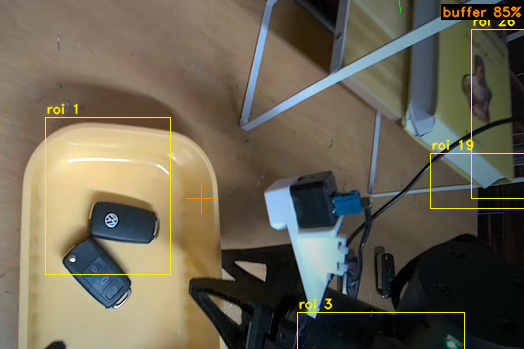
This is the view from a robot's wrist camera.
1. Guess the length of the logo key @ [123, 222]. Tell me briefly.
close to 6.7 cm
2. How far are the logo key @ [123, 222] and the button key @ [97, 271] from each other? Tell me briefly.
approx 4.9 cm
